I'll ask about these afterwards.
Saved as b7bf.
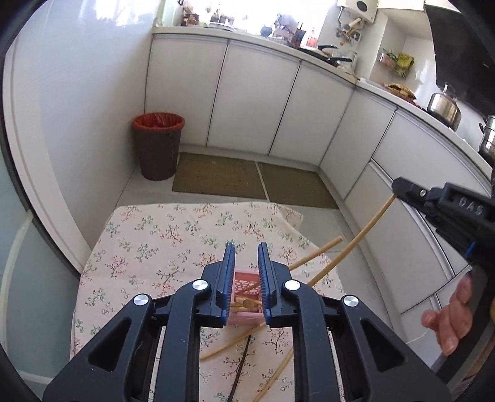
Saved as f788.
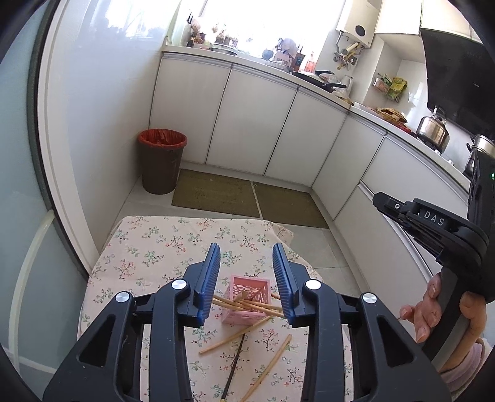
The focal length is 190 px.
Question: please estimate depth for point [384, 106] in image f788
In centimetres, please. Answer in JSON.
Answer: {"value_cm": 119.6}

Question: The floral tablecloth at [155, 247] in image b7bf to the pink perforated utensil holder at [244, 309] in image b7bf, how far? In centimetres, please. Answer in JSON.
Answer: {"value_cm": 24.2}

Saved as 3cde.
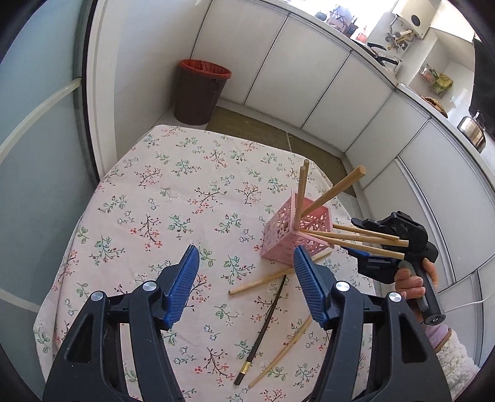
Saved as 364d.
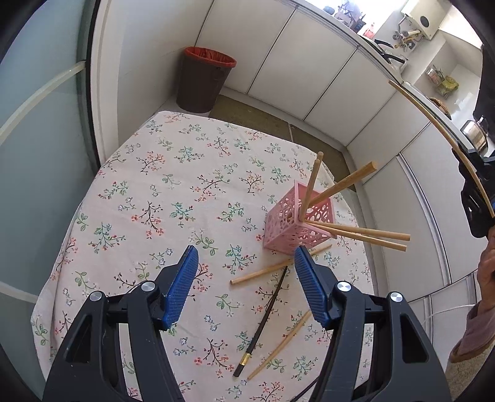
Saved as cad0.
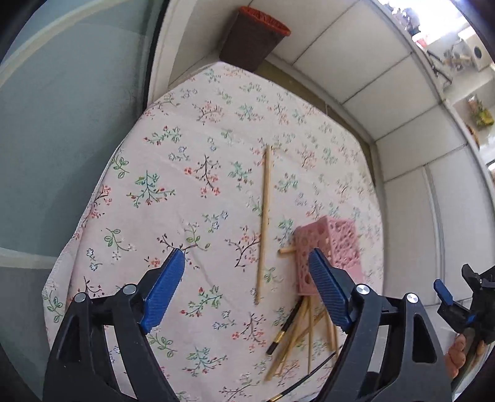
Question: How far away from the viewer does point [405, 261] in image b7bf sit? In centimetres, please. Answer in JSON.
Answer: {"value_cm": 57.3}

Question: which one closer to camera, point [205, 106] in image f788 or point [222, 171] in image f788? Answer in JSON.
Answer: {"value": "point [205, 106] in image f788"}

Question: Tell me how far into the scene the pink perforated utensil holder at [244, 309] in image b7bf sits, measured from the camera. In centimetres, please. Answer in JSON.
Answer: {"value_cm": 24.6}

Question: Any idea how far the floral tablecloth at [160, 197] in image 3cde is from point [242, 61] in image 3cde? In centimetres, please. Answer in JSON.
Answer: {"value_cm": 92.8}

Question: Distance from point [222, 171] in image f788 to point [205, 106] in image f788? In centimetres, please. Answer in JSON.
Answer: {"value_cm": 45.5}

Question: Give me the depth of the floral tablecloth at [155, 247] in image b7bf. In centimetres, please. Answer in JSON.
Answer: {"value_cm": 37.4}

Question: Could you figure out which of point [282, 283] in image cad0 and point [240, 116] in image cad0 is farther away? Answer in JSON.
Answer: {"value": "point [240, 116] in image cad0"}

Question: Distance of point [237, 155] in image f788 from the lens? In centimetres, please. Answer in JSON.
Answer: {"value_cm": 117.7}

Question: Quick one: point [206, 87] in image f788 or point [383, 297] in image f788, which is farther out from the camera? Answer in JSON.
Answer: {"value": "point [206, 87] in image f788"}

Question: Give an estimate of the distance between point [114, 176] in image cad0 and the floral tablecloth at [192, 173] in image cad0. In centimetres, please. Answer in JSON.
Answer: {"value_cm": 10.7}

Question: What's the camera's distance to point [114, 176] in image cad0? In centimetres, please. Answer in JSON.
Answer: {"value_cm": 19.9}

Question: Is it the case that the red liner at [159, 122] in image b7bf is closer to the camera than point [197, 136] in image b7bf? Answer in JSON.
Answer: {"value": true}

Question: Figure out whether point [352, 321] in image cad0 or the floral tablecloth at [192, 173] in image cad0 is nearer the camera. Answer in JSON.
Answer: {"value": "point [352, 321] in image cad0"}

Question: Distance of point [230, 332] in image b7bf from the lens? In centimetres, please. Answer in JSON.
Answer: {"value_cm": 28.9}

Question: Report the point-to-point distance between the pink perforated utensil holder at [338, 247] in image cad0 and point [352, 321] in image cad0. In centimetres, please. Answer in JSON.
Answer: {"value_cm": 19.5}

